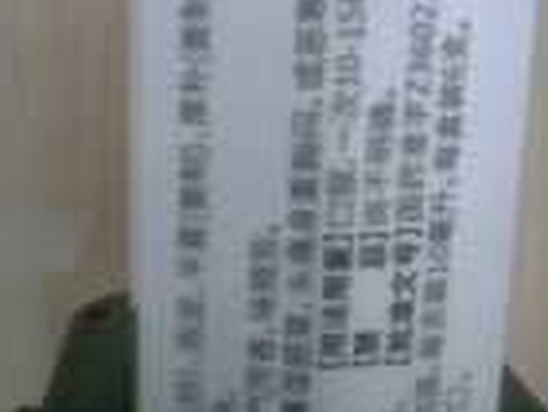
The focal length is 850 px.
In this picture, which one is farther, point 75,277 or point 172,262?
point 75,277

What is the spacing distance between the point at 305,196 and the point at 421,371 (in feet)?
0.058

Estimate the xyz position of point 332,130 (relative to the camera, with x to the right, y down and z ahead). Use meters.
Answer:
(0.004, -0.005, 0.064)

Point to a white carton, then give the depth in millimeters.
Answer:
(340, 227), 65 millimeters

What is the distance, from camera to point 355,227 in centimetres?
6.6

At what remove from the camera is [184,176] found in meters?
0.063

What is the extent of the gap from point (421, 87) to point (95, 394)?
0.143 ft

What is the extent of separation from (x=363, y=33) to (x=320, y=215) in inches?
0.53

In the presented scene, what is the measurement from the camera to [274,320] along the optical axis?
0.216ft

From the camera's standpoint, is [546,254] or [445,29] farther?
[546,254]

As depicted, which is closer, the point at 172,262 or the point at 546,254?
the point at 172,262

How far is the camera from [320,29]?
6.3 centimetres

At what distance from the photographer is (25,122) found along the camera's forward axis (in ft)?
0.694

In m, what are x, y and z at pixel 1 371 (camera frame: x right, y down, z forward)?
(-0.073, 0.044, 0.218)

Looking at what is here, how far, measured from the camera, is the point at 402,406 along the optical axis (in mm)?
69

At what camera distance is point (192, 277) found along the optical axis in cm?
6.5

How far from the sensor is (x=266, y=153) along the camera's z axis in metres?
0.064
